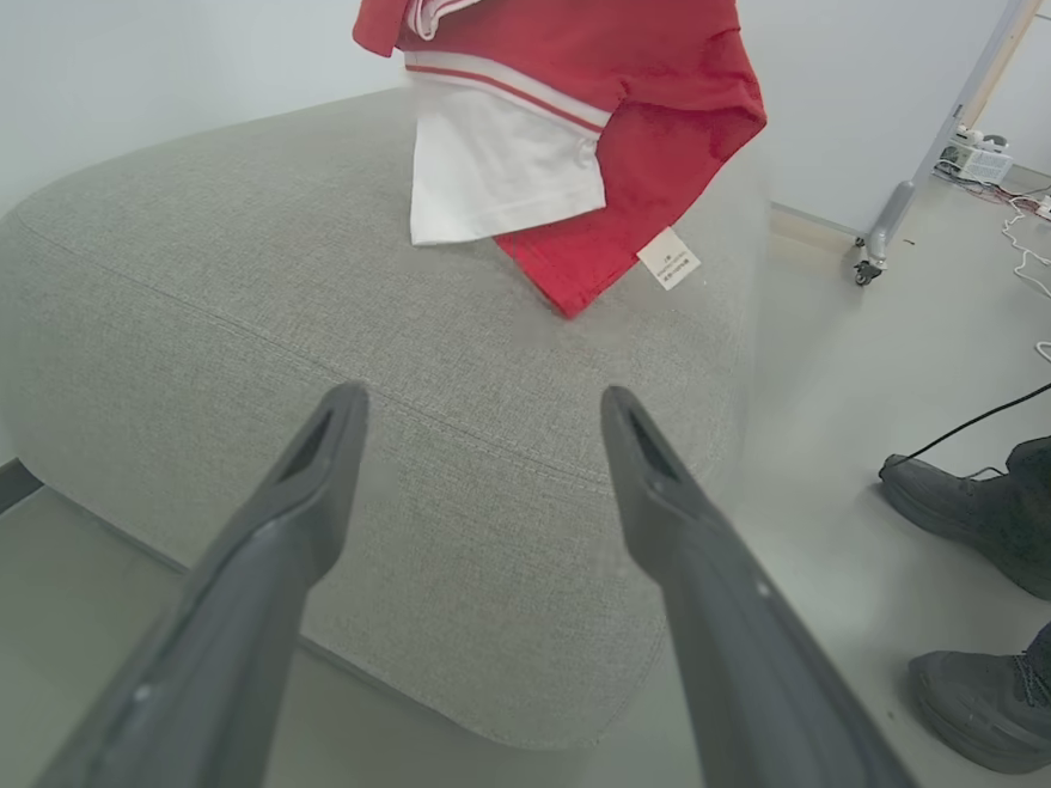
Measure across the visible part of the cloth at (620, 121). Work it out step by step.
True span ~ 20.4 cm
Endpoints: (419, 121), (764, 121)
Span in pixels = 764 - 419 = 345 px
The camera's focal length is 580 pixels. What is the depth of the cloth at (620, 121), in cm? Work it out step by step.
Distance = focal length * true span / span in pixels = 580 * 20.4 / 345 = 34.3 cm
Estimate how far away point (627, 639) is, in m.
0.33
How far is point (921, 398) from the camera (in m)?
1.14
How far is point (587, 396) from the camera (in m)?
0.33
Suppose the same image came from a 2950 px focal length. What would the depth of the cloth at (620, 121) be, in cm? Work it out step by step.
Distance = focal length * true span / span in pixels = 2950 * 20.4 / 345 = 174.4 cm
